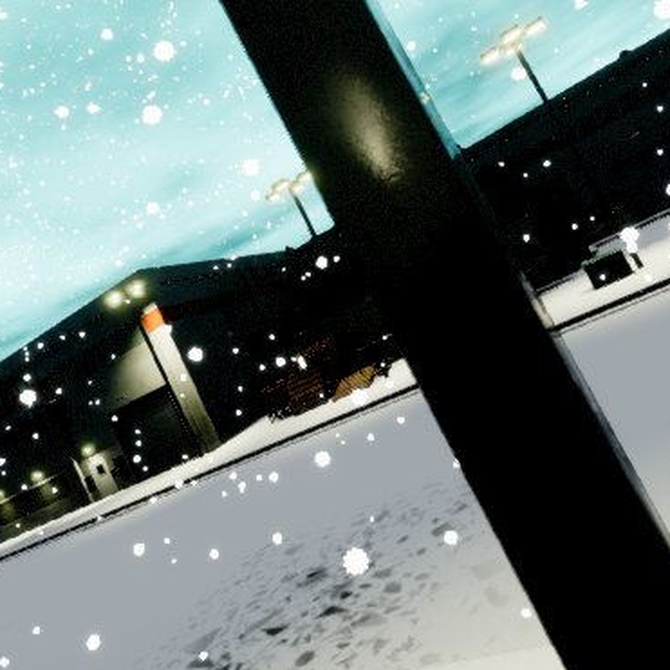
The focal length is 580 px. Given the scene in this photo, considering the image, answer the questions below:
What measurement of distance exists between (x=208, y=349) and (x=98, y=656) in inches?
990

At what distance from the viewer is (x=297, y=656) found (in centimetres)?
734

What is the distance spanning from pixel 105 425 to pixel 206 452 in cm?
730

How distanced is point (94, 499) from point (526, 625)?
35675 mm

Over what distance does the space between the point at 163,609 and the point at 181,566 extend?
7.62ft

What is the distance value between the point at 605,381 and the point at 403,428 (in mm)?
5782

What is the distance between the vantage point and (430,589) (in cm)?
744

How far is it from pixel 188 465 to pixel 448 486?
22525 millimetres

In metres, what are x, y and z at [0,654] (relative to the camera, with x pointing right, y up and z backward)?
(-7.89, -7.45, -13.45)

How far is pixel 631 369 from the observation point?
12188 millimetres

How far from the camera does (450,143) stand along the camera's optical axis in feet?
2.68

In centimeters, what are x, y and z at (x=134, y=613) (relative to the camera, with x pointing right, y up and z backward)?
(-413, -560, -1185)

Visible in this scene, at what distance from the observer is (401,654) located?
6.44 meters

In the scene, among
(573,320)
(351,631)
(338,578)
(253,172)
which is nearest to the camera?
(253,172)

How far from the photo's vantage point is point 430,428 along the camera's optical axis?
1506 cm

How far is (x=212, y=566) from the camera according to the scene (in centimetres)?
1246

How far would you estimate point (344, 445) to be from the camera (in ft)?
59.4

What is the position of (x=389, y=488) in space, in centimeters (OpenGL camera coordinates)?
(100, -302, -1199)

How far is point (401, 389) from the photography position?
2132cm

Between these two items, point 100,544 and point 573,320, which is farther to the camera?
point 100,544

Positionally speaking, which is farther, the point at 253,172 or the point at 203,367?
the point at 203,367

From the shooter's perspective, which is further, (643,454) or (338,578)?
(338,578)

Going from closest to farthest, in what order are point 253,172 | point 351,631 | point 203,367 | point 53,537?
point 253,172 < point 351,631 < point 53,537 < point 203,367
